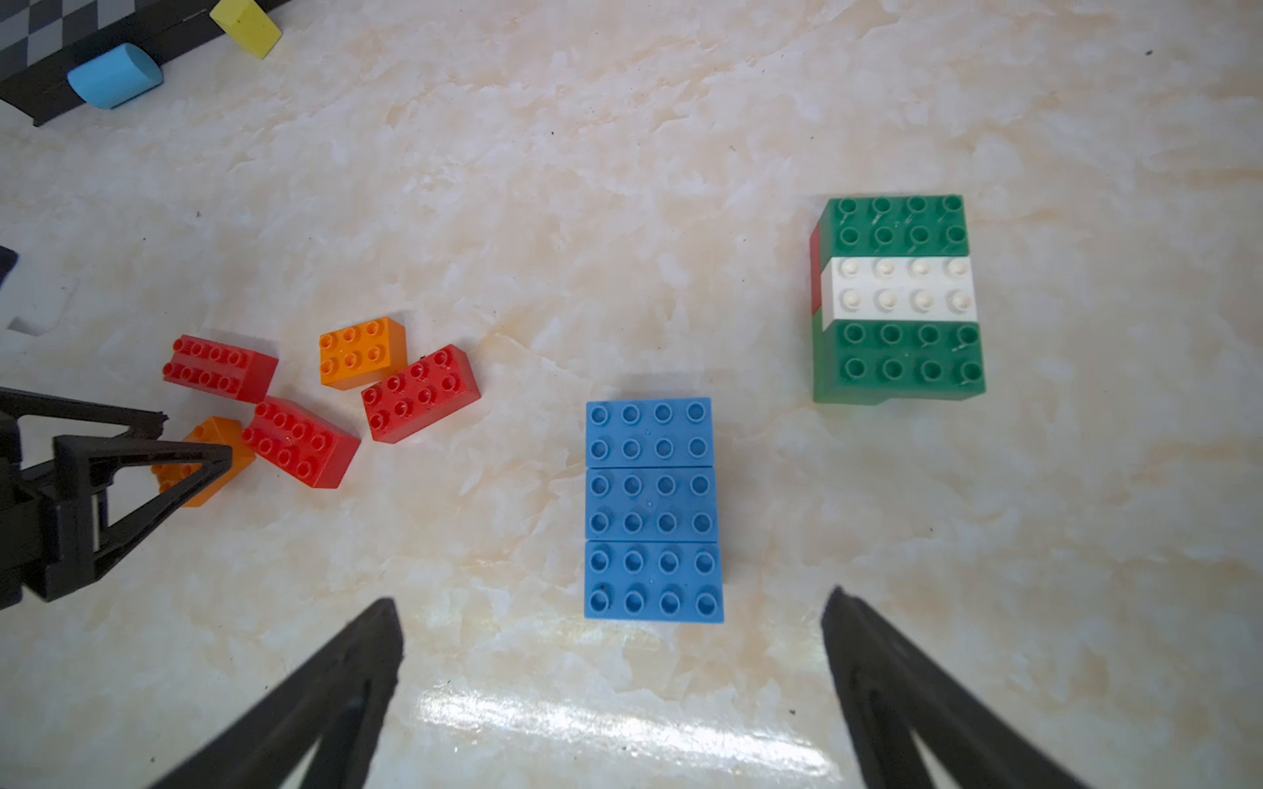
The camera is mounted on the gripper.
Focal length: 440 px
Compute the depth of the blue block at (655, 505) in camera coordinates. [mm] 213 millimetres.
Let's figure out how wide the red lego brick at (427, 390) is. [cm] Just about 3.5 centimetres.
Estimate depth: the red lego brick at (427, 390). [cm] It's roughly 26.6 centimetres from the lens.
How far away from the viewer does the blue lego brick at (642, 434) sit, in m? 0.222 metres from the camera.
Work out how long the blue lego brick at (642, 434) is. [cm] around 6.3 centimetres
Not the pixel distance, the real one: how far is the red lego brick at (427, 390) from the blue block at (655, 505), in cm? About 15.1 centimetres, straight-line.
